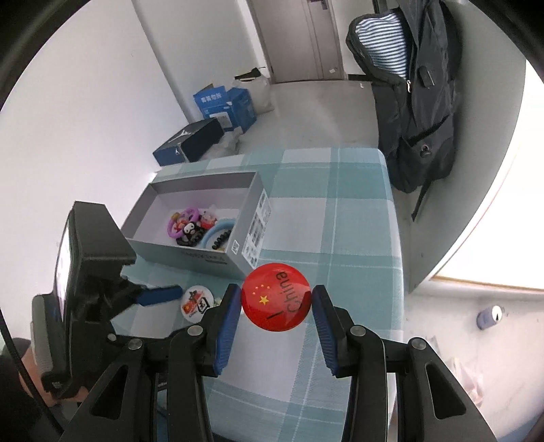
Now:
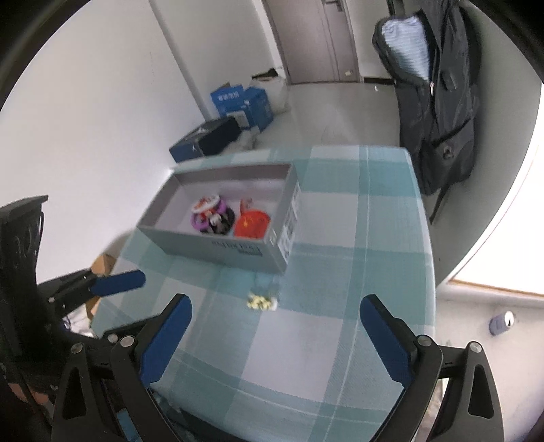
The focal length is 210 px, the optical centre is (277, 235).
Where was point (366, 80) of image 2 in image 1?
[350, 77]
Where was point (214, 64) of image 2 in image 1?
[197, 65]
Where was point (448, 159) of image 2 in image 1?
[426, 157]
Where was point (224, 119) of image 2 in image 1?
[207, 120]
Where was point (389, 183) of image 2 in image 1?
[359, 185]
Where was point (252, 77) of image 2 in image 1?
[235, 78]
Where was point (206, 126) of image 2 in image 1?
[189, 128]
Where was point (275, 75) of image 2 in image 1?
[259, 75]
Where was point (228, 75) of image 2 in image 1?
[211, 77]
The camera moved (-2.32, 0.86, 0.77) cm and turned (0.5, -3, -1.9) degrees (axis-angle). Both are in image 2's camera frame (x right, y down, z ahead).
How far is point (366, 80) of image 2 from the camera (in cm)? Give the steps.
In image 1: (350, 77)
Lens distortion: too large to triangulate
Depth by eye ≈ 163.1 cm
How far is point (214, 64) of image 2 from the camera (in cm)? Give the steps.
In image 1: (197, 65)
Lens distortion: too large to triangulate
Depth by eye ≈ 108.9 cm
